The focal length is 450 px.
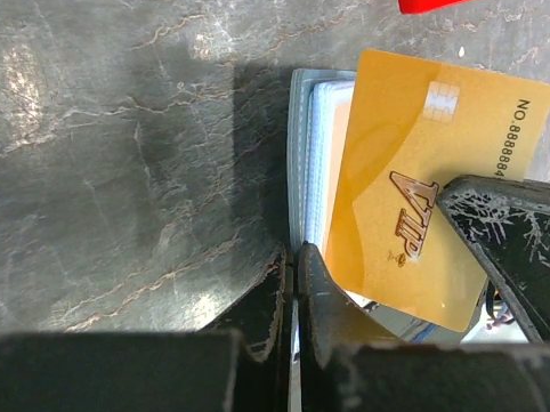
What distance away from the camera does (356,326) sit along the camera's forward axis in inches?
3.23

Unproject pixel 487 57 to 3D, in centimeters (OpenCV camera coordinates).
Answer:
(15.3, -10.7, 30.9)

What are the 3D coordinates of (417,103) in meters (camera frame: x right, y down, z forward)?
(0.042, -0.030, 0.129)

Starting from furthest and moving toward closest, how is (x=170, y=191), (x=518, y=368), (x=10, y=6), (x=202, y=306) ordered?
(x=202, y=306)
(x=170, y=191)
(x=10, y=6)
(x=518, y=368)

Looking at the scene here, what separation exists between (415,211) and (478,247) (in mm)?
22

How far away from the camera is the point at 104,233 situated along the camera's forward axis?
136 mm

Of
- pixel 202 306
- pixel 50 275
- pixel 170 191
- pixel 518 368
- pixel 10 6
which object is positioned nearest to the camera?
pixel 518 368

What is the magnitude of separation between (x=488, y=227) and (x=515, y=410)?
10.6 centimetres

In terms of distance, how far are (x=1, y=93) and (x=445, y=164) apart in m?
0.12

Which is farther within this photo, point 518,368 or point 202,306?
point 202,306

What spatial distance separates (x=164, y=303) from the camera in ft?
0.52

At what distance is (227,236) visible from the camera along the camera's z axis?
173 millimetres

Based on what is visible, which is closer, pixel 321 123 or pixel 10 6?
pixel 10 6

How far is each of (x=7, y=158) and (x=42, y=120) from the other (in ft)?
0.04

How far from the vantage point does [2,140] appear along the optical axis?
0.363 feet

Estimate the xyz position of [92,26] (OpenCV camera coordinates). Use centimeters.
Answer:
(-4.7, -4.7, 11.8)

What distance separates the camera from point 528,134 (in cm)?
11.9

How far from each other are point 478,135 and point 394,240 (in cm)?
4.3

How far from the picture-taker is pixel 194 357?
33 mm

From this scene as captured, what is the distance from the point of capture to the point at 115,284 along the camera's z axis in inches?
5.66

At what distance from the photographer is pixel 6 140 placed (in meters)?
0.11

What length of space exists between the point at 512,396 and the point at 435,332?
331 mm
